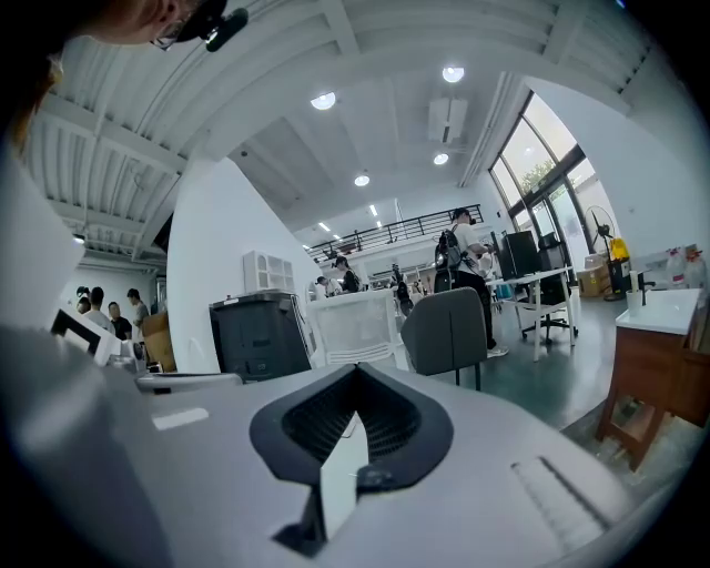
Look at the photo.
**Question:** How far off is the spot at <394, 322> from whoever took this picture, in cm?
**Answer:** Approximately 84.0 centimetres.

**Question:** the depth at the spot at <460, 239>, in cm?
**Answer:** The depth is 148.4 centimetres.

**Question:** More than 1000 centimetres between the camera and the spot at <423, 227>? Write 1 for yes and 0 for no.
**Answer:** 0

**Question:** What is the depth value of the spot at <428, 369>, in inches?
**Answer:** Close to 28.6 inches.

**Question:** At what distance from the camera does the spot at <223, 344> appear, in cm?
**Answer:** It's 94.2 centimetres away.

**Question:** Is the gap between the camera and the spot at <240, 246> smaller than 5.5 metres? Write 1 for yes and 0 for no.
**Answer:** 1

